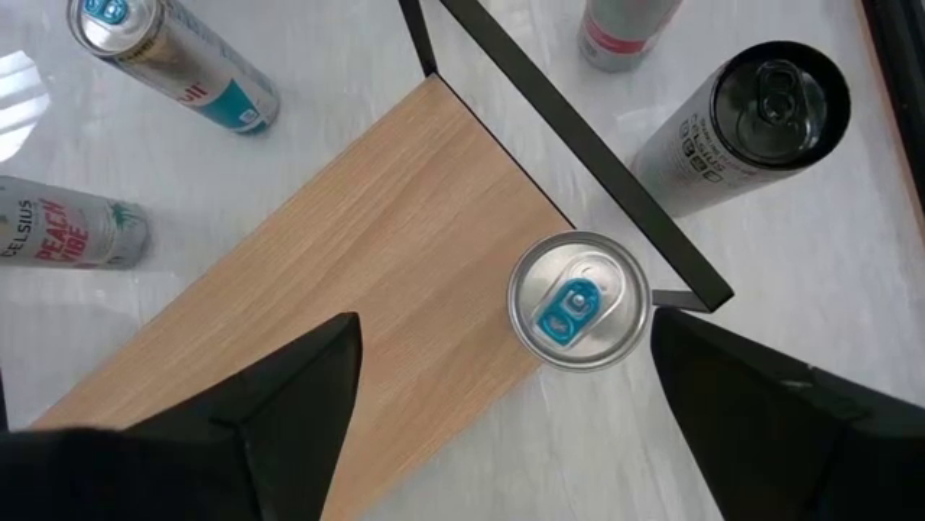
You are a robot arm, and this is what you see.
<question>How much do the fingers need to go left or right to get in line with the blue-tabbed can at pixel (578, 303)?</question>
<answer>3.1 cm right</answer>
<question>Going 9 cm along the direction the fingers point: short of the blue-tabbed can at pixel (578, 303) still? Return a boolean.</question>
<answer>false</answer>
